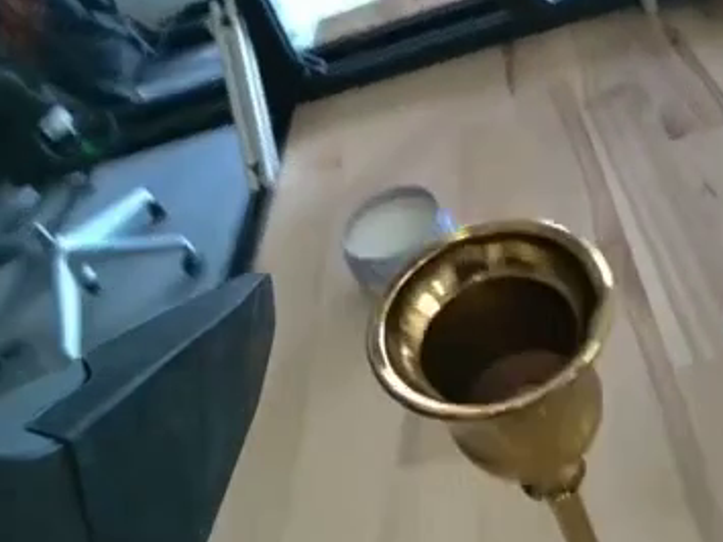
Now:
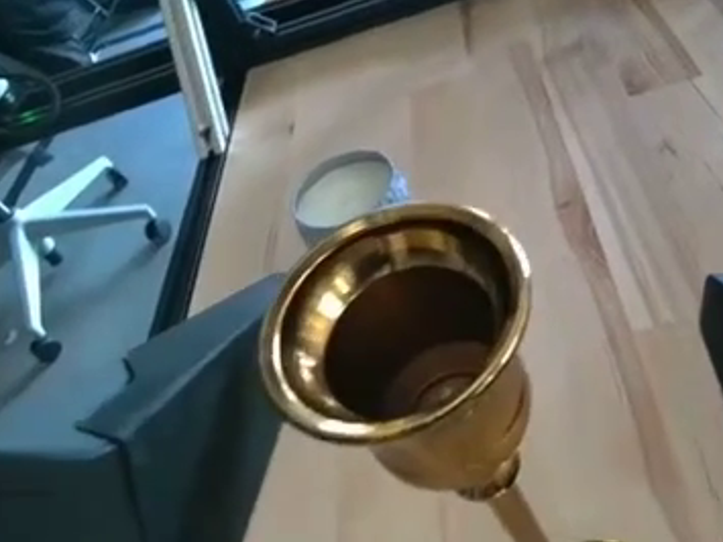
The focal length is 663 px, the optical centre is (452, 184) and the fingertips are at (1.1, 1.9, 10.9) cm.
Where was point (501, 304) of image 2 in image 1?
[582, 314]
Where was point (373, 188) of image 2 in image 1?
[419, 222]
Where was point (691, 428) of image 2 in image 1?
out of view
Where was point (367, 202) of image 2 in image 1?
[414, 234]
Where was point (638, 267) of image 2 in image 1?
[679, 306]
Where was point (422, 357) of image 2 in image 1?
[500, 364]
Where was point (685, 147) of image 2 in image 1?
out of view
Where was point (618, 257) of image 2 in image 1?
[659, 296]
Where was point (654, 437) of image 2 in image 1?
[694, 467]
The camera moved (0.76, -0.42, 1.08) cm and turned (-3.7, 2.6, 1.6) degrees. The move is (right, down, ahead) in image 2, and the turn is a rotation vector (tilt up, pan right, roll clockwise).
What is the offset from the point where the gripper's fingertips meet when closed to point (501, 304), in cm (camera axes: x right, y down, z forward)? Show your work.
In image 1: (582, 314)
Lens distortion: small
With the camera's turn undone = (582, 314) rotated by (3.7, -2.6, -1.6) degrees = (553, 266)
Parallax in x = 553 - 501 = 52 px
Pixels from centre = 553 - 452 = 101 px
Depth = (focal length * move right - pixels from centre * move ahead) / parallax = (663 * 0.76 - 101 * 1.08) / 52 = (503.88 - 109.08) / 52 = 394.8 / 52 = 7.6 cm
Right of the camera = (x - centre x) * depth / focal length = (501 - 452) * 7.6 / 663 = 0.6 cm
Down from the camera = (y - centre y) * depth / focal length = (304 - 184) * 7.6 / 663 = 1.4 cm
Offset = (right, down, depth) - fingertips = (0.6, 1.4, 7.6) - (1.1, 1.9, 10.9) = (-0.5, -0.5, -3.3) cm
Between the fingers? maybe
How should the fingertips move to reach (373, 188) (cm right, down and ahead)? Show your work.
In image 1: (419, 222)
Lens distortion: small
With the camera's turn undone = (419, 222) rotated by (3.7, -2.6, -1.6) degrees = (389, 181)
Parallax in x = 389 - 373 = 16 px
Pixels from centre = 389 - 452 = -63 px
Depth = (focal length * move right - pixels from centre * move ahead) / parallax = (663 * 0.76 - (-63) * 1.08) / 16 = (503.88 - (-68.04)) / 16 = 571.92 / 16 = 35.7 cm
Right of the camera = (x - centre x) * depth / focal length = (373 - 452) * 35.7 / 663 = -4.3 cm
Down from the camera = (y - centre y) * depth / focal length = (188 - 184) * 35.7 / 663 = 0.2 cm
Offset = (right, down, depth) - fingertips = (-4.3, 0.2, 35.7) - (1.1, 1.9, 10.9) = (-5.4, -1.7, 24.8) cm
Between the fingers? no
